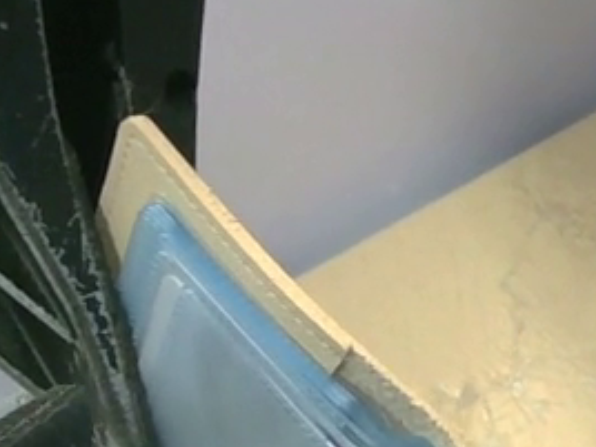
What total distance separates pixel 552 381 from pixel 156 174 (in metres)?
0.456

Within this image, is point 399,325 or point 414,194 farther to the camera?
point 414,194

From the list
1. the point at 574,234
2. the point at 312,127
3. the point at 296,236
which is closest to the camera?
the point at 574,234

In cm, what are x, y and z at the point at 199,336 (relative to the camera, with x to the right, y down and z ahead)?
(-1.7, 2.0, 15.1)

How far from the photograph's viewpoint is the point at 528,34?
67.7cm

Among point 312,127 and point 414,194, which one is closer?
point 312,127

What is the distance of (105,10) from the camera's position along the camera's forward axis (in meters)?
0.173

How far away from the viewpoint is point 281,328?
5.59 inches

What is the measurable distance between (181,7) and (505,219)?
524 mm

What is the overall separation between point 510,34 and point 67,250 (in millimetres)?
567

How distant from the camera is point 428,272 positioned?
66.4cm

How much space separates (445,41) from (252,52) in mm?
147

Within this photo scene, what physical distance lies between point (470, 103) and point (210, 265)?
58.1 cm

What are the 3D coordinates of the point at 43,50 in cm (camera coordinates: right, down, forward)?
(-4.5, -3.1, 16.2)

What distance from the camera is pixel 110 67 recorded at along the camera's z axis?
6.90 inches

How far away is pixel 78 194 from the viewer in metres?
0.168

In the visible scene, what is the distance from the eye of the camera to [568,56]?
27.47 inches

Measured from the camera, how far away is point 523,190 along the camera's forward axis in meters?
0.677

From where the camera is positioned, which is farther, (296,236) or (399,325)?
(296,236)

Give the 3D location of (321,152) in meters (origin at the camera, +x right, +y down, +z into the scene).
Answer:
(0.019, -0.054, 0.692)

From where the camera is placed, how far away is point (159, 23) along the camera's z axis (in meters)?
0.174

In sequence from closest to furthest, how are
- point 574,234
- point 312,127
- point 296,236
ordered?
1. point 574,234
2. point 312,127
3. point 296,236

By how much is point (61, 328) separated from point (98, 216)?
0.077 ft
